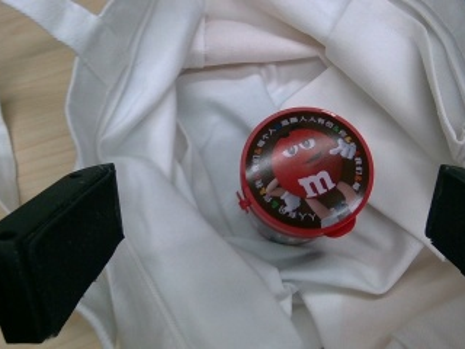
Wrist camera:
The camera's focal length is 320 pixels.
more distant of the white tote bag / the round red candy tin: the white tote bag
breadth of the round red candy tin: 6.2 centimeters
Distance (the white tote bag at pixel (x=419, y=67), the round red candy tin at pixel (x=305, y=159)): 12.4 centimeters
